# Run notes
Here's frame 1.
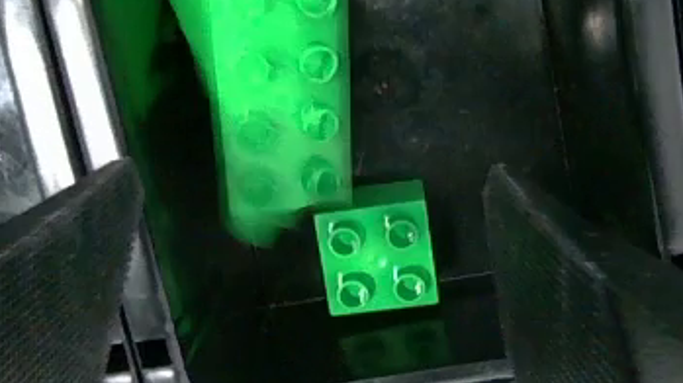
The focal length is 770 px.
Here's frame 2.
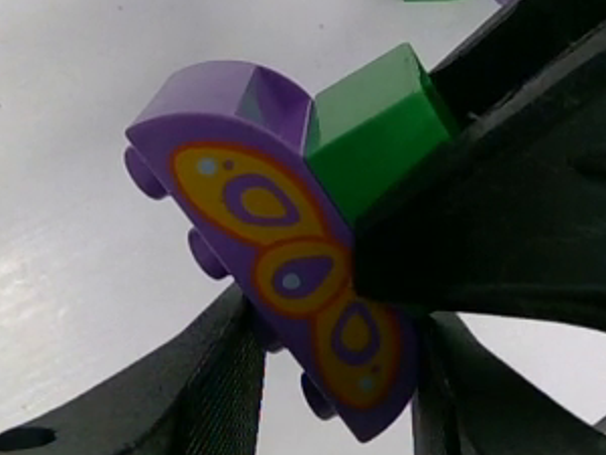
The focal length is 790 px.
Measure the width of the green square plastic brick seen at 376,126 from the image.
Somewhere near 2.0 centimetres.
